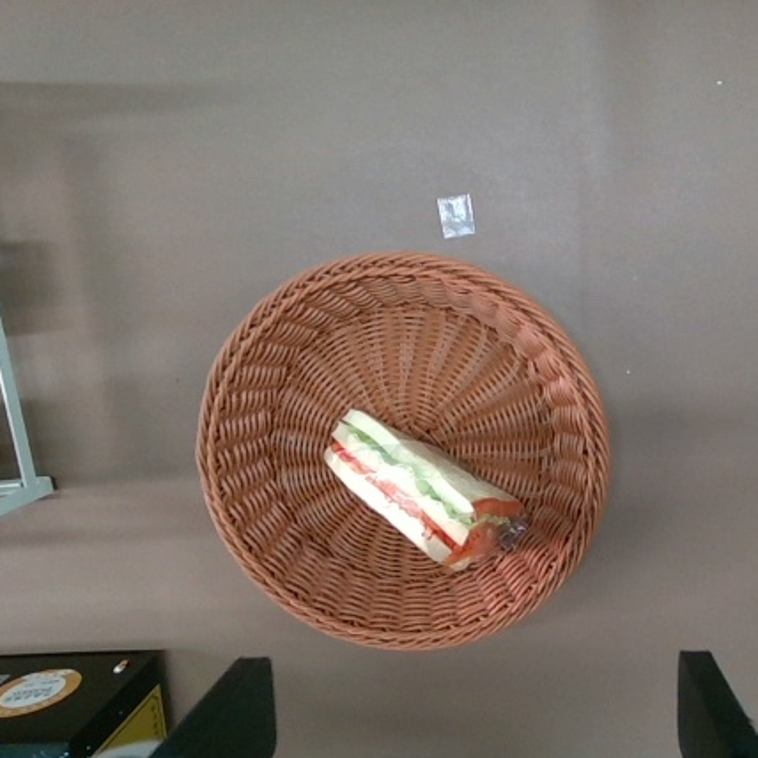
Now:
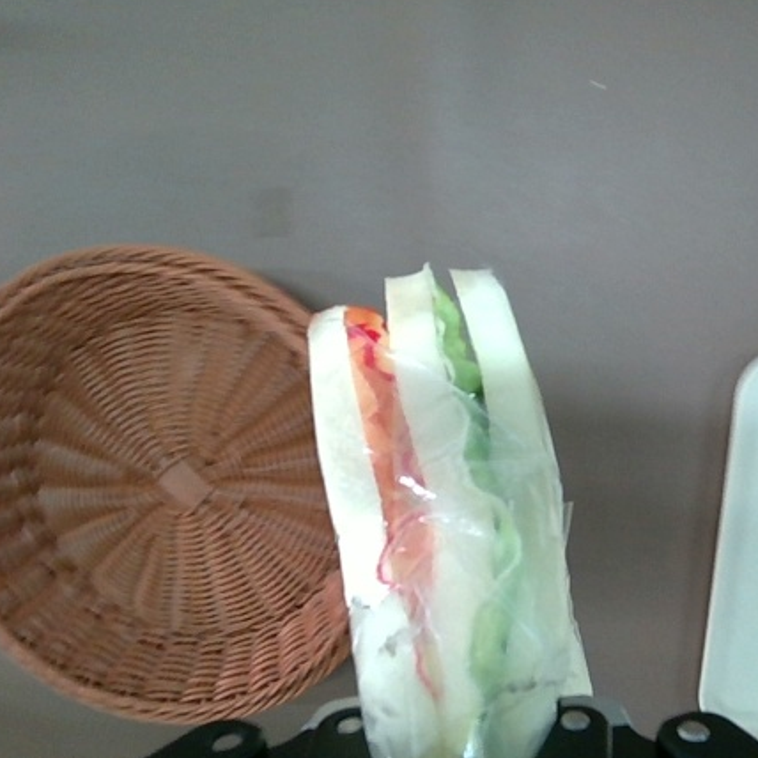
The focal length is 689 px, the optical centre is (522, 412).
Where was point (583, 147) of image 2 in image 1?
[712, 135]
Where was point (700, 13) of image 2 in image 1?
out of view
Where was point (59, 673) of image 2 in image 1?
[330, 619]
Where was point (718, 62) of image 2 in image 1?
out of view
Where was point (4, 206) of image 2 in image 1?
[228, 236]
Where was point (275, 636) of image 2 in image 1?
[495, 570]
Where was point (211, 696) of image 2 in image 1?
[458, 623]
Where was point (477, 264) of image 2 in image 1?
[631, 241]
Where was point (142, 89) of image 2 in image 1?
[341, 125]
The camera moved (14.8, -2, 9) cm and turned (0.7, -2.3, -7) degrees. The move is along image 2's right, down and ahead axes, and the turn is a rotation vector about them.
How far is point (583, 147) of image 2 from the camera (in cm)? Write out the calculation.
Same point in image 1: (712, 135)
Lens distortion: small
Corrected for the turn = (712, 135) rotated by (-0.7, 2.3, 7) degrees = (773, 168)
Shift in x = 773 - 583 = 190 px
Pixels from centre = 773 - 522 = 251 px
Depth = (focal length * move right - pixels from centre * move ahead) / shift = (689 * 14.8 - 251 * 9) / 190 = (10197.2 - 2259) / 190 = 7938.2 / 190 = 41.8 cm
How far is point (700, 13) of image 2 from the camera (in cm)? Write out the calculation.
Same point in image 1: out of view, so can't triangulate
Depth by eye ≈ 39.9 cm
